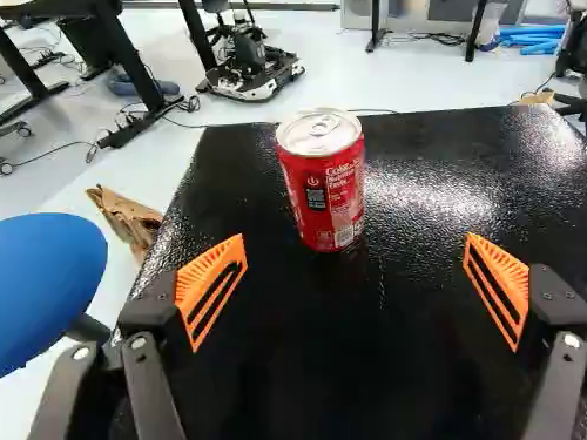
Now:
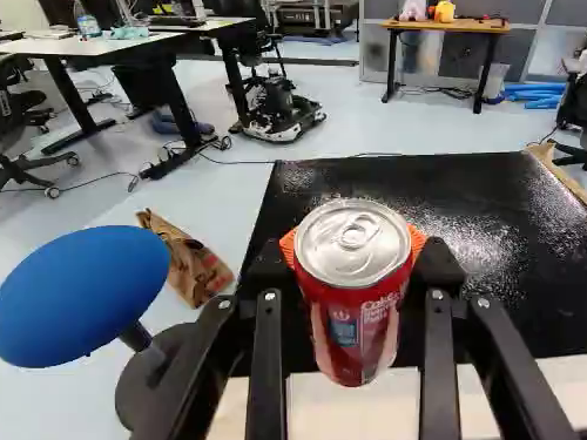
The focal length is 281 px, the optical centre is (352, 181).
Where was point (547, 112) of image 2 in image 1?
[544, 58]
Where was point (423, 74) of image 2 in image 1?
[411, 18]
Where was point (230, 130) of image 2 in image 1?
[197, 89]
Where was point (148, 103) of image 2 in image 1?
[104, 62]
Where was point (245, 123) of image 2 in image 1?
[213, 80]
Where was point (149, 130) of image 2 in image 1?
[108, 93]
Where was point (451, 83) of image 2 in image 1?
[441, 28]
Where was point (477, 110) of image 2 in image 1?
[469, 58]
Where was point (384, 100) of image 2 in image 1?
[369, 49]
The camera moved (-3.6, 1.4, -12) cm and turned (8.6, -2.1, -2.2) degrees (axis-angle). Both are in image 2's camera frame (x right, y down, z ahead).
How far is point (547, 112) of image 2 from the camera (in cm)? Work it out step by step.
Same point in image 1: (544, 58)
Lens distortion: small
Corrected for the turn = (544, 58) rotated by (-8.6, 2.1, 2.2) degrees = (553, 110)
Shift in x = 553 - 547 = 6 px, too small to triangulate
Depth ≈ 261.7 cm
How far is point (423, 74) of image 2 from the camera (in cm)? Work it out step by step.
Same point in image 1: (411, 18)
Lens distortion: small
Corrected for the turn = (411, 18) rotated by (-8.6, 2.1, 2.2) degrees = (422, 71)
Shift in y = 71 - 74 = -3 px, too small to triangulate
Depth ≈ 304.0 cm
